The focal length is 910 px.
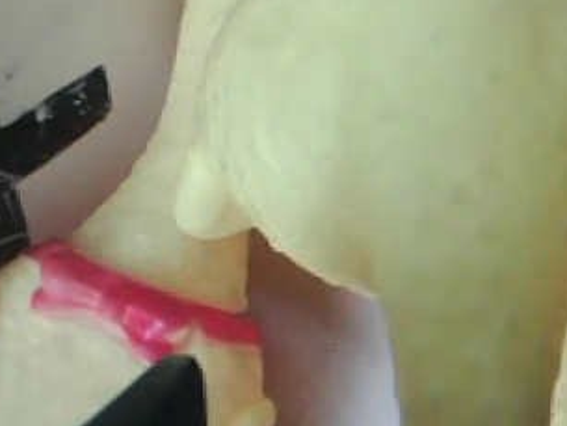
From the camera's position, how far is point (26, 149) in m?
0.20

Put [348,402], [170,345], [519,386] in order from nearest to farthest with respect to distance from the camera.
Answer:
[519,386] → [170,345] → [348,402]

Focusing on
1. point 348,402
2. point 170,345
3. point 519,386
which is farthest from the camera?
point 348,402

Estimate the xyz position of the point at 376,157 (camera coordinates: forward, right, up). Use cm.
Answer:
(12.1, 1.2, 0.7)

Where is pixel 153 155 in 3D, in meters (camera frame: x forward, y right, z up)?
(0.193, -0.026, 0.012)

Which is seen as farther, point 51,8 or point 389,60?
point 51,8

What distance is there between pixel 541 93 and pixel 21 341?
10.8cm

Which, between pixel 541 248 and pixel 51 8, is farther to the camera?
pixel 51 8

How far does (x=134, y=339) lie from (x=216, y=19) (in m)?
0.07

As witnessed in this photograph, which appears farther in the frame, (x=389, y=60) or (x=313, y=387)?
(x=313, y=387)

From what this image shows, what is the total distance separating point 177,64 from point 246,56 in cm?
5.9

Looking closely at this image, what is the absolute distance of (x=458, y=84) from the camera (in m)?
0.12

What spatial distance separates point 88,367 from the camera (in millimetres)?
176

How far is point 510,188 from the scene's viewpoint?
11.4cm

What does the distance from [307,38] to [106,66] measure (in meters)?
0.09

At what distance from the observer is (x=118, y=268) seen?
0.591ft

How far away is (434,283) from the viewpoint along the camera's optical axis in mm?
115

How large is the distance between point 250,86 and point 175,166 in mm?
52

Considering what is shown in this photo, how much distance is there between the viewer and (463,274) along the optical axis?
0.11m

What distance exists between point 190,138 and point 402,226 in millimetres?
79

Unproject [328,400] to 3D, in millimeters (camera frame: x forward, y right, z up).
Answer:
(211, 10, -43)

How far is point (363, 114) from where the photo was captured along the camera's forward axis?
4.87 inches

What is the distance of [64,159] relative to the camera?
0.685 ft
